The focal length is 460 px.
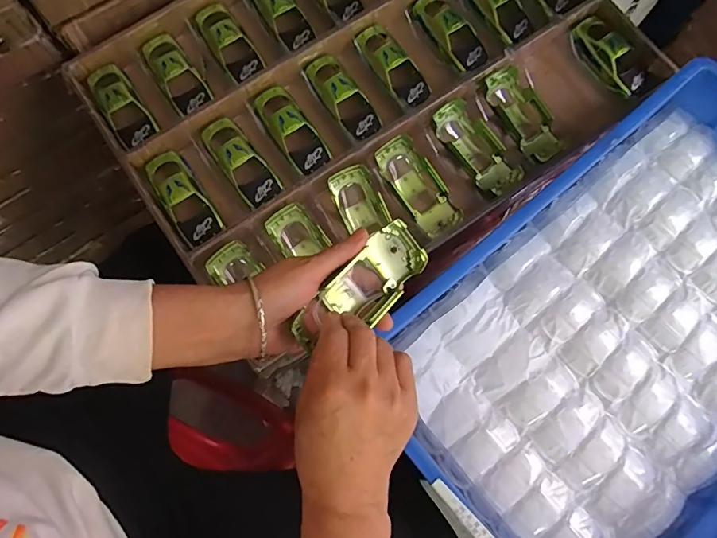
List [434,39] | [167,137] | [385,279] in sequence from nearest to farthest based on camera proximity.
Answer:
[385,279] < [167,137] < [434,39]

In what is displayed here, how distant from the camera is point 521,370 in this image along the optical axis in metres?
0.48

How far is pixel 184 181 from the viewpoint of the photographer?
1.807 feet

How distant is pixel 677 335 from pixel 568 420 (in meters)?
0.16

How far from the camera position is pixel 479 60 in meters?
0.61

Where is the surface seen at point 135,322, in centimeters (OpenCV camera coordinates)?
(-14.6, 3.5, 30.1)

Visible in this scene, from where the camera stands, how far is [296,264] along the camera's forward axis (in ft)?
1.16

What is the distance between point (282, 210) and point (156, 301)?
24.9 cm

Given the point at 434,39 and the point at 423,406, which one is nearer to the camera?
the point at 423,406

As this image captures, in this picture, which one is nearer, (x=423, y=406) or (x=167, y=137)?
(x=423, y=406)

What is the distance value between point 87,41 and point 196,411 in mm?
884

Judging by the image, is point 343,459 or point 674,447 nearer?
point 343,459

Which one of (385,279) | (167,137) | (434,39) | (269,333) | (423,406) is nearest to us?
(269,333)

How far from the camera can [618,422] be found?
18.86 inches

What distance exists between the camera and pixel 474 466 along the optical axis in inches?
18.12

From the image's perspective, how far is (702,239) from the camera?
1.730 feet

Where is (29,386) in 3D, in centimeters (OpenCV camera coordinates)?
(-21.7, 7.7, 30.3)

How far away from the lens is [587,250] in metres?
0.52

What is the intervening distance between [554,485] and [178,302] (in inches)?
16.13

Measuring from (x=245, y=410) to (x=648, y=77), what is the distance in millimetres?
877

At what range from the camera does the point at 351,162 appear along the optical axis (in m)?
0.55

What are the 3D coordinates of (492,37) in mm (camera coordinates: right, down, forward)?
(180, -310, 617)

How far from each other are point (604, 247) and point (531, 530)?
1.021 feet
